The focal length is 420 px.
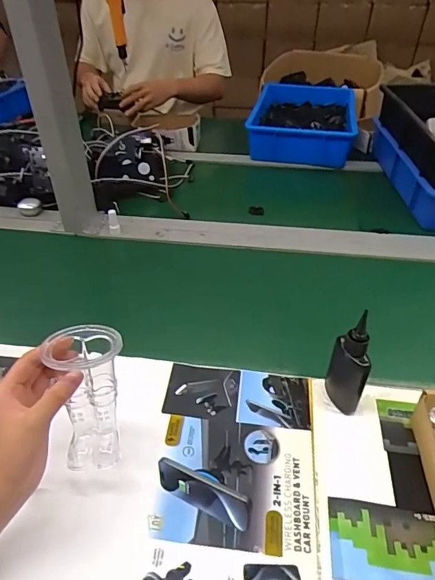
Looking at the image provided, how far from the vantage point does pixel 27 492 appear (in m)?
0.380

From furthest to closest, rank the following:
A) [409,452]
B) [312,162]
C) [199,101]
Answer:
[199,101] > [312,162] > [409,452]

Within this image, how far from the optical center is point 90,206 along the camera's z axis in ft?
3.017

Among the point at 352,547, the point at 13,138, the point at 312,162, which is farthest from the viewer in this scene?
the point at 312,162

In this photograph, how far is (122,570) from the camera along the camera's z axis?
1.302 ft

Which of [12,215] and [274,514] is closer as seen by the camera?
[274,514]

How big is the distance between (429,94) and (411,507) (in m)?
0.935

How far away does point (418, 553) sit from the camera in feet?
1.345

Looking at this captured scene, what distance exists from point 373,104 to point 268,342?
89.9cm

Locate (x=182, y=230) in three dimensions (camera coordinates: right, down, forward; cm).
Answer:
(-7.0, -12.0, 85.9)

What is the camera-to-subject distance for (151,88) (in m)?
1.280

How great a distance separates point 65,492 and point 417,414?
401 mm

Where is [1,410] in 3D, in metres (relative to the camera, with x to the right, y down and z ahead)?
(-0.188, 0.105, 0.370)

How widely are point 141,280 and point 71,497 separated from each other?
54.0cm

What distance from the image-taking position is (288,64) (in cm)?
169.0

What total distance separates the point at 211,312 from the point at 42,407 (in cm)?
60.8

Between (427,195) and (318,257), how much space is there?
250mm

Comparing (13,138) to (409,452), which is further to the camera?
(13,138)

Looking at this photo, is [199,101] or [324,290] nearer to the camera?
[324,290]

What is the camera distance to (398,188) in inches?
38.07

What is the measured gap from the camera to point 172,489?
17.89 inches

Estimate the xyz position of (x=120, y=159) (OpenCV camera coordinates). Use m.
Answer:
(-0.219, -0.293, 0.954)

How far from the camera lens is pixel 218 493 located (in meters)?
0.451
